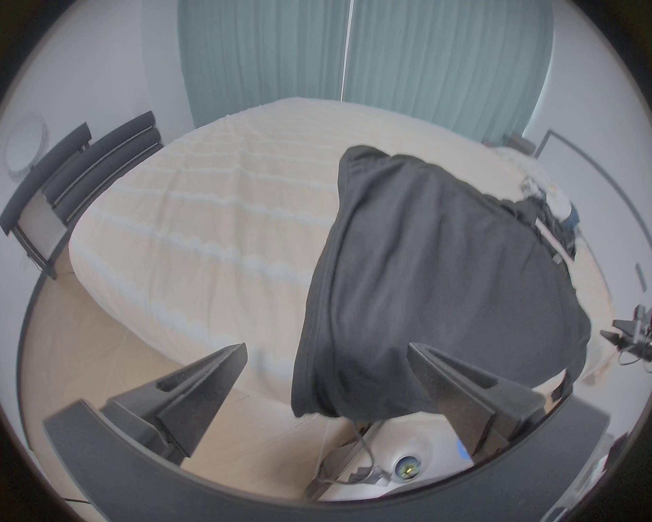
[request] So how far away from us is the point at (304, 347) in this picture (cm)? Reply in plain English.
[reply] Roughly 12.1 centimeters from the viewpoint.
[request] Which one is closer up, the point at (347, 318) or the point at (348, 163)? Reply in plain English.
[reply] The point at (347, 318).
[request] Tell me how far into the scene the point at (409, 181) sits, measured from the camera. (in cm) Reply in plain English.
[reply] I'd estimate 26.1 centimeters.
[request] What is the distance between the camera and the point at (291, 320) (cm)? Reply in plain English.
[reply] It's about 13.4 centimeters away.
